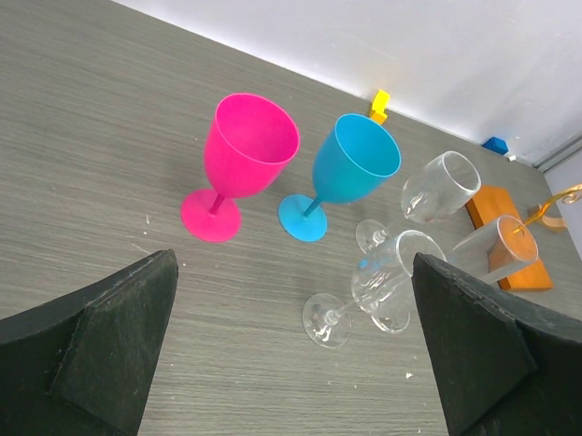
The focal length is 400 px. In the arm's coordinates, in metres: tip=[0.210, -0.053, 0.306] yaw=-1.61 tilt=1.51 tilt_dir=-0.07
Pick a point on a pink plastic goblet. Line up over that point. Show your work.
Pink plastic goblet: at (252, 144)
Where the gripper would land: (154, 405)
Gap right in the picture: about 0.035 m
Gap up in the picture: about 0.244 m
Picture right, in the arm's axes = (cos(yaw), sin(yaw)) = (cos(-1.61), sin(-1.61)) = (-0.039, -0.999)
Picture up, in the arm's axes = (-sin(yaw), cos(yaw)) = (0.999, -0.039)
Move = gap right * picture right + gap up * picture up = 0.035 * (-0.039, -0.999) + 0.244 * (0.999, -0.039) = (0.242, -0.044) m
New position = tip + move = (0.210, -0.053) + (0.242, -0.044) = (0.452, -0.097) m
Distance to move = sqrt(0.242^2 + (-0.044)^2) = 0.246 m
Lined up to begin with (within 0.02 m)? 0.246 >= 0.02, so no
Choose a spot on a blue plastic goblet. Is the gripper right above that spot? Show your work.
Blue plastic goblet: at (346, 183)
Where the gripper would land: (154, 405)
Gap right in the picture: about 0.136 m
Gap up in the picture: about 0.208 m
Picture right, in the arm's axes = (cos(yaw), sin(yaw)) = (cos(-1.61), sin(-1.61)) = (-0.039, -0.999)
Picture up, in the arm's axes = (-sin(yaw), cos(yaw)) = (0.999, -0.039)
Move = gap right * picture right + gap up * picture up = 0.136 * (-0.039, -0.999) + 0.208 * (0.999, -0.039) = (0.202, -0.144) m
New position = tip + move = (0.210, -0.053) + (0.202, -0.144) = (0.412, -0.197) m
Distance to move = sqrt(0.202^2 + (-0.144)^2) = 0.248 m
Lined up (within 0.02 m)? 0.248 >= 0.02, so no
